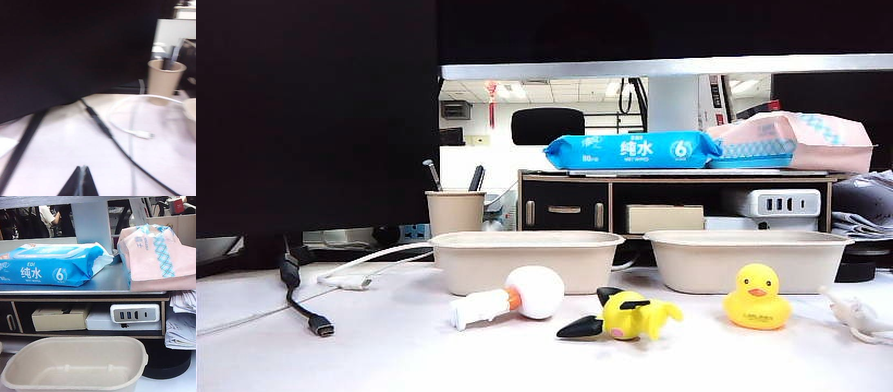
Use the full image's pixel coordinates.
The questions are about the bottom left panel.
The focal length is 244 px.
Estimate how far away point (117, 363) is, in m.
0.38
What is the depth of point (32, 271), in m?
0.40
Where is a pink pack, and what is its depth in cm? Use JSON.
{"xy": [162, 255], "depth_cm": 35.0}
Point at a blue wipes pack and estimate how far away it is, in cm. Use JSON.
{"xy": [44, 263], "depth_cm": 39.4}
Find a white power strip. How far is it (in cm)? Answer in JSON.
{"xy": [134, 312], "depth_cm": 38.0}
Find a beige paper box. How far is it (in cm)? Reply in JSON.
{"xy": [75, 376], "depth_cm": 37.6}
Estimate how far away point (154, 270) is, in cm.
33.9
